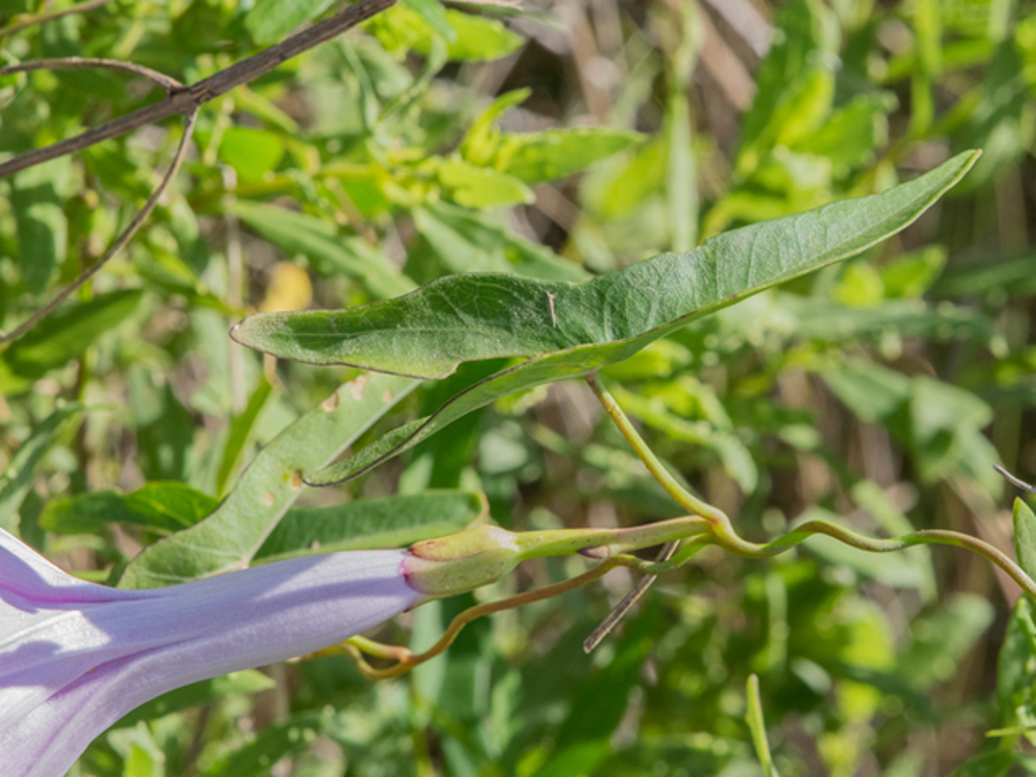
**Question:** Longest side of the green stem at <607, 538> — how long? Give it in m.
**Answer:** 0.019 m end to end.

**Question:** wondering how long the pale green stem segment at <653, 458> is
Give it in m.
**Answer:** Roughly 0.019 m at its longest.

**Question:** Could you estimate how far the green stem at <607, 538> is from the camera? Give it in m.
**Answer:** Estimated at 0.142 m.

